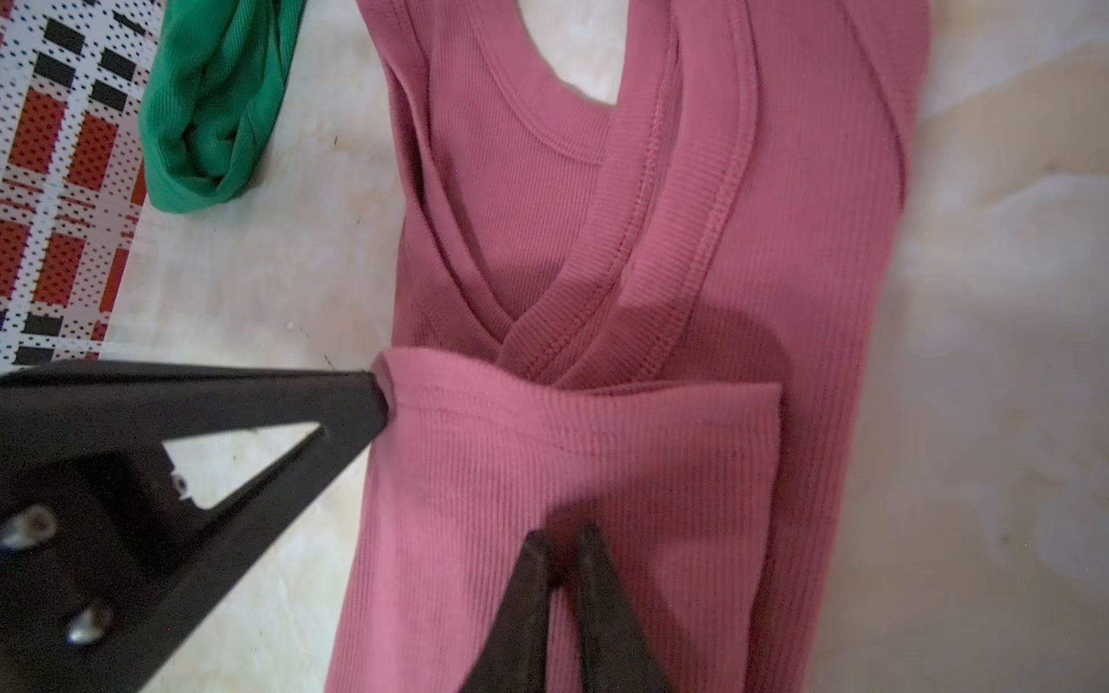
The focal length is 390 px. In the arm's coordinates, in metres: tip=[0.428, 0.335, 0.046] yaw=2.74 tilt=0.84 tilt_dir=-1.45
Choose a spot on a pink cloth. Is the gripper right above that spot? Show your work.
Pink cloth: pixel (644, 253)
Spot straight below the gripper: (557, 560)
Offset right in the image ~ 0.023 m
Offset up in the image ~ 0.074 m
Image right, in the arm's axes = (cos(yaw), sin(yaw)) = (cos(2.74), sin(2.74)) = (-0.920, 0.391)
Image up, in the arm's axes = (-sin(yaw), cos(yaw)) = (-0.391, -0.920)
Move = offset right * image right + offset up * image up = 0.023 * (-0.920, 0.391) + 0.074 * (-0.391, -0.920) = (-0.050, -0.059) m
Target = tip + move = (0.428, 0.335) + (-0.050, -0.059) = (0.378, 0.276) m
Length of the move = sqrt((-0.050)**2 + (-0.059)**2) = 0.077 m
Lined up (within 0.02 m)? 0.077 >= 0.02, so no
